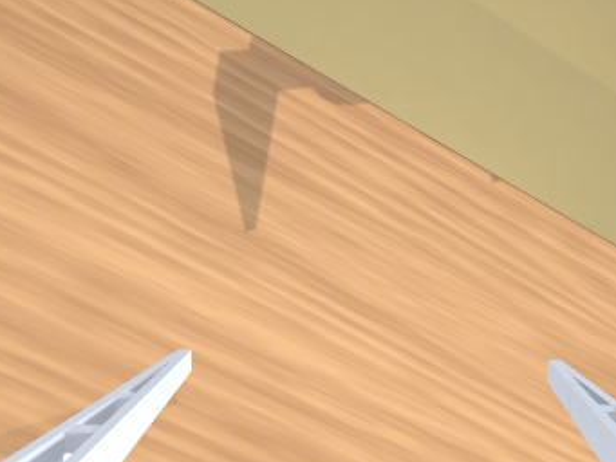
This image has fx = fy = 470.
- Please report the distance between the lens and point (107,46). Give it in cm. Tell me briefly.
- 19.0 cm from the camera.
- Give me the range from the camera to point (338,360). Give it in cm. Answer in a sentence.
- It's roughly 18.5 cm from the lens.
- Measure point (338,360) to point (107,46), straight line. Give it in cm. Answer in a sentence.
- I'd say 15.0 cm.
- Which sits closer to the camera, point (504,183) or point (38,246), in this frame? Tell me briefly.
- Point (38,246), I think.
- I'd like the distance from the camera to point (293,242). Give it in cm. Tell me briefly.
- 18.9 cm.
- what depth is point (289,249) at
Give it in cm. Tell me briefly.
- Around 18.8 cm.
- how far apart point (38,246) and point (289,249)
Give it in cm. Tell me briefly.
- Straight line: 8.3 cm.
- How far off is point (333,253) from whoever took this picture (cm)? Tell me briefly.
- Depth: 19.1 cm.
